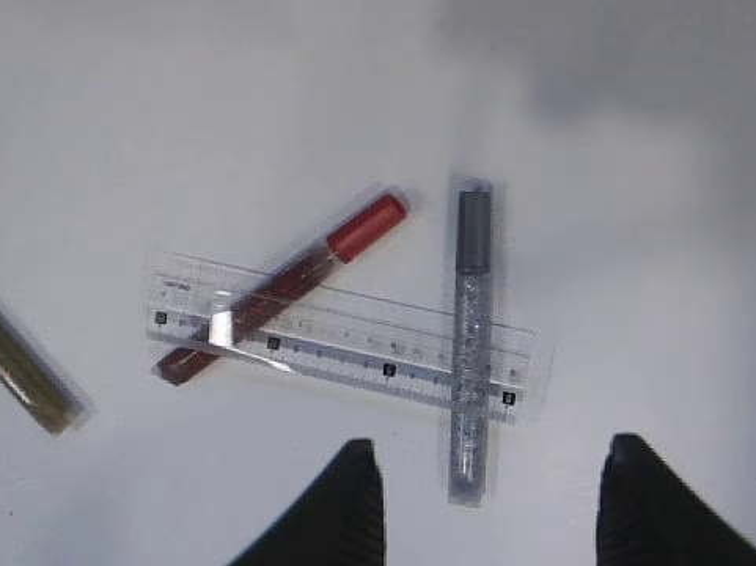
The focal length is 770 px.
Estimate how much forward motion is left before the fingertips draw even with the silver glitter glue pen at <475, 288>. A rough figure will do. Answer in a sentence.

Along the gripper's pointing direction, the silver glitter glue pen at <475, 288> lies ahead of the fingertips by 7 in.

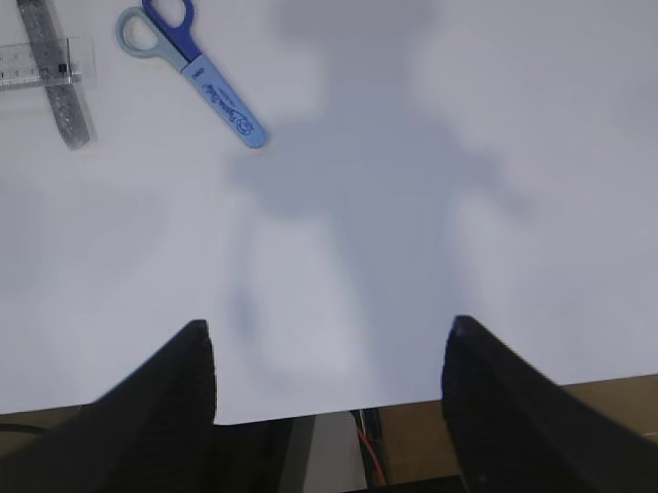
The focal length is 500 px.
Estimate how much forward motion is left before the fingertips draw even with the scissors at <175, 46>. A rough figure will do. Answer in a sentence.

Along the gripper's pointing direction, the scissors at <175, 46> lies ahead of the fingertips by 10 in.

